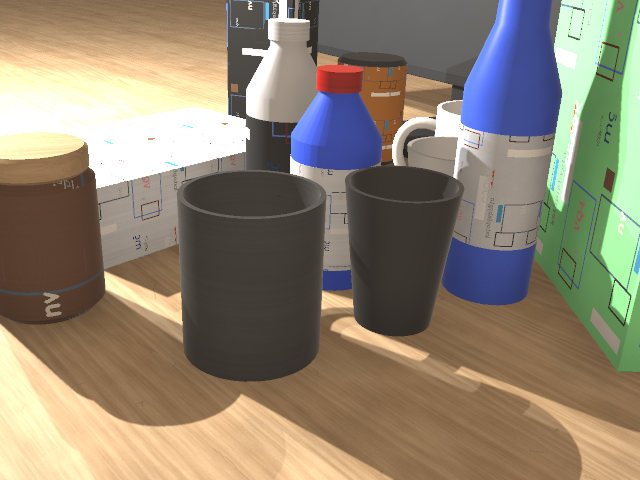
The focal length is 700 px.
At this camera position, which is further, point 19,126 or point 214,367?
point 19,126

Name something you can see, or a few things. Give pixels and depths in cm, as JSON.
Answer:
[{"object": "jar", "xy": [48, 229], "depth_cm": 39.3}, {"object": "mug", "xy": [251, 272], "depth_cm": 34.8}]

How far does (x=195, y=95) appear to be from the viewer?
1054mm

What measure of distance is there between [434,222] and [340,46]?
0.637 meters

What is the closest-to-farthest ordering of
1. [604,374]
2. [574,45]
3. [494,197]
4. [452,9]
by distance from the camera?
[604,374], [494,197], [574,45], [452,9]

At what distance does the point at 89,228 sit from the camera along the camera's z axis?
41.4 centimetres

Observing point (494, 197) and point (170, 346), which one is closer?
point (170, 346)

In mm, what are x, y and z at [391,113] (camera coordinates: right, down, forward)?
(75, -132, 730)

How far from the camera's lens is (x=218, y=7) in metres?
2.464

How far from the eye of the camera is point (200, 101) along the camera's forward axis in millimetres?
1016

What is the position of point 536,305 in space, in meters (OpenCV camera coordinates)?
(0.145, 0.044, 0.467)

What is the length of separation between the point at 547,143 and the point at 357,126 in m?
0.118

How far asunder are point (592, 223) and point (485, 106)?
0.100 metres

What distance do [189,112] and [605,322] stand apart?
43.8 centimetres

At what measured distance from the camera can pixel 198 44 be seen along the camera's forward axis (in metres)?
1.571

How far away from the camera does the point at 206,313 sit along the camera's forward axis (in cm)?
36.3

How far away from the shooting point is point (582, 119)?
1.488 ft

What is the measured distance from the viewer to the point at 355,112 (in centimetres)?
44.3
